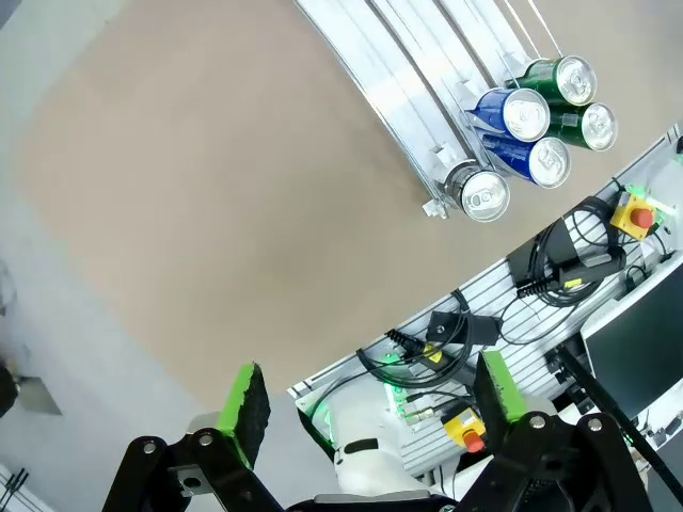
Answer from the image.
Query: Range to pixel (122, 417)? Report lengths in cm.
Result: 174.8
Query: What's the distance from my viewpoint to pixel (553, 355)? Report lengths in cm.
Result: 76.5
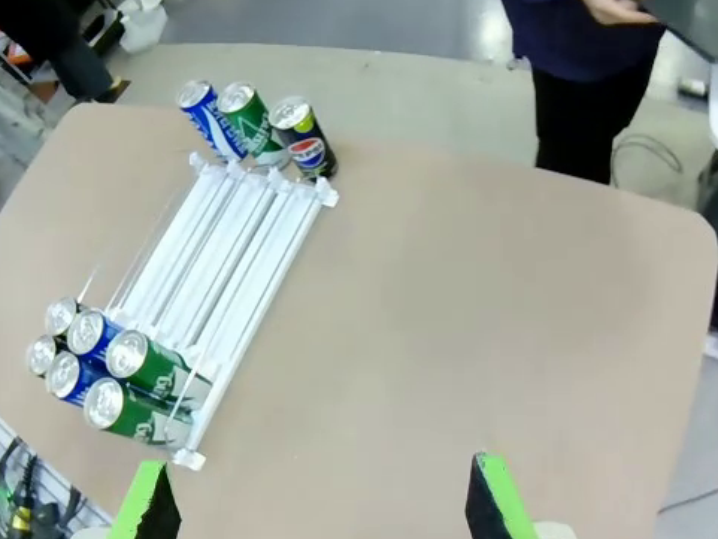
Query: Range to pixel (203, 236)? Report lengths in cm.
Result: 72.1
Query: What's the distance from my viewpoint to pixel (218, 135)? Report lengths in cm.
Result: 72.4
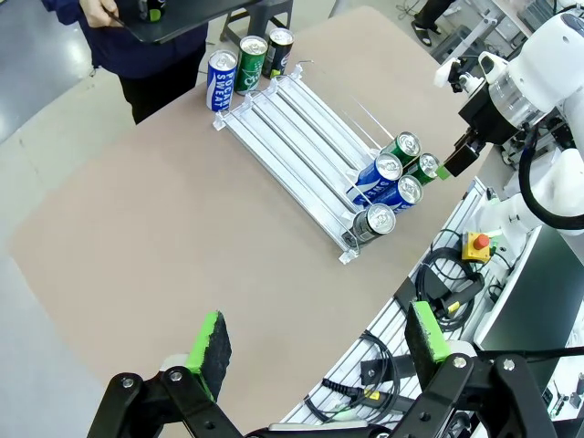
Query: Range to pixel (484, 321)? Report lengths in cm.
Result: 79.7
Query: What's the distance from my viewpoint to pixel (292, 413)? Report lengths in cm.
Result: 64.6
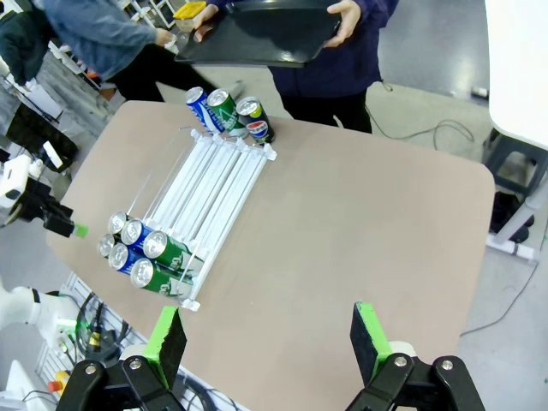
Query: Range to pixel (141, 214)? Report lengths in cm.
Result: 75.1
Query: What's the distance from my viewpoint to pixel (20, 268)? Report lengths in cm.
Result: 232.0
